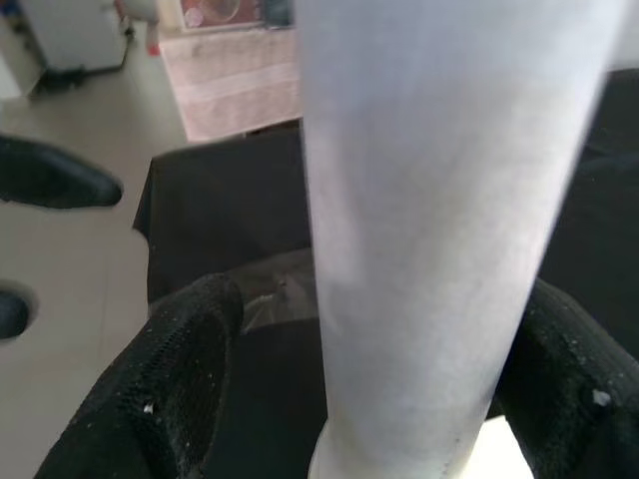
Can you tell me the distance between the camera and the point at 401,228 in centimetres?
5.1

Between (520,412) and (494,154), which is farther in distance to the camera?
(520,412)

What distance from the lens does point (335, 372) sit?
0.07 meters

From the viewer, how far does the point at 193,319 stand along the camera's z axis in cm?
7.2

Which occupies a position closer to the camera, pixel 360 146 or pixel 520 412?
pixel 360 146

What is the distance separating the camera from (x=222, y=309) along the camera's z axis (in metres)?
0.08

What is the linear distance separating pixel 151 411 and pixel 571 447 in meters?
0.06

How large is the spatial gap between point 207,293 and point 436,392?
1.89 inches

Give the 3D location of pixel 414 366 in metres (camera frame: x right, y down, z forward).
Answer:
(0.014, 0.021, 0.063)

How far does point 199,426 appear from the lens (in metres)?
0.07

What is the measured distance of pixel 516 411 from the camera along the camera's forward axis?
2.90 inches

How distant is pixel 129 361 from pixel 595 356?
2.85 inches

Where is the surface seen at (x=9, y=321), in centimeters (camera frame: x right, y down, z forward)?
(-13.3, 3.7, 16.9)

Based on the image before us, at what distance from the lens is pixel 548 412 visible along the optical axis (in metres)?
0.07

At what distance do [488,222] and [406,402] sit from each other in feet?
0.12

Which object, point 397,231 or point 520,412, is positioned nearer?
point 397,231

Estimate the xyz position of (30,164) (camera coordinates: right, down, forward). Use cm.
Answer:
(-11.9, -2.9, 16.1)

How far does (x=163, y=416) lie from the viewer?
0.200 ft

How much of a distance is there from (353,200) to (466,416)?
0.05 m

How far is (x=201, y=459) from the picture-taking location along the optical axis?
68mm

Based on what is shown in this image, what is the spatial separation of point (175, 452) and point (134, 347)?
1.8cm
